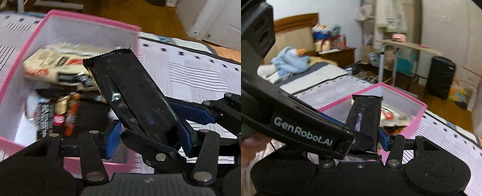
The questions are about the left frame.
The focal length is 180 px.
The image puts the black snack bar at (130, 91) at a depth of 15 cm.
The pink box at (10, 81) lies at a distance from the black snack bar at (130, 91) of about 21 cm.
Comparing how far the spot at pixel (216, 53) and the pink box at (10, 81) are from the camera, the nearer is the pink box at (10, 81).
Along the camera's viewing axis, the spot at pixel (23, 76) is 29 cm out.
